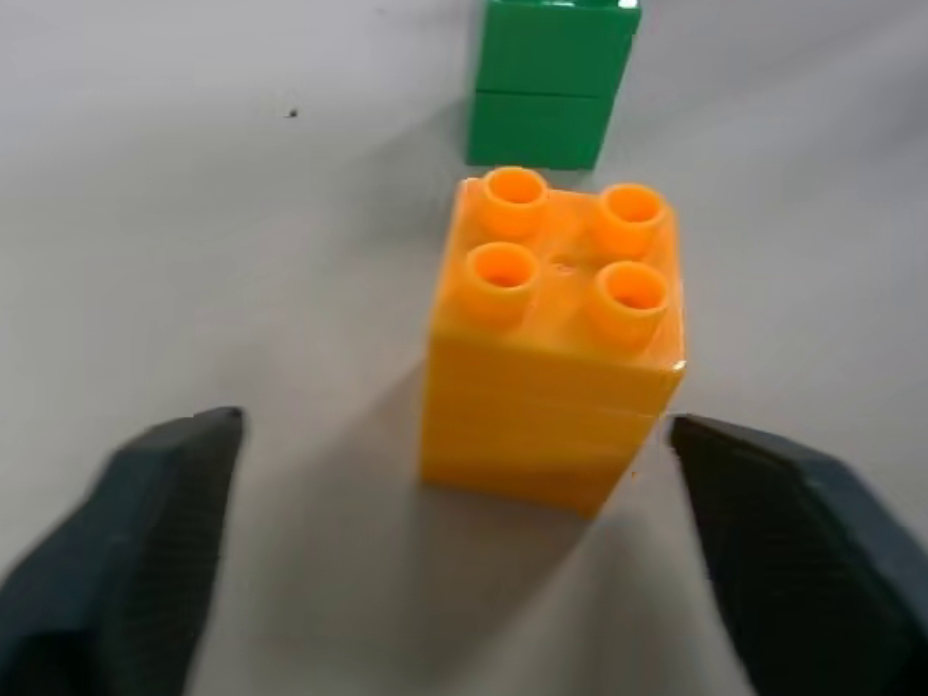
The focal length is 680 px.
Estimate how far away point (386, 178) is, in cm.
15.3
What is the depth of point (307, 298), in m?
0.131
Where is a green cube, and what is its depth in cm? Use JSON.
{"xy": [550, 74], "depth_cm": 14.1}
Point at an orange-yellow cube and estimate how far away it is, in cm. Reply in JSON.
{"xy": [557, 358], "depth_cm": 8.4}
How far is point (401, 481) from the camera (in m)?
0.109
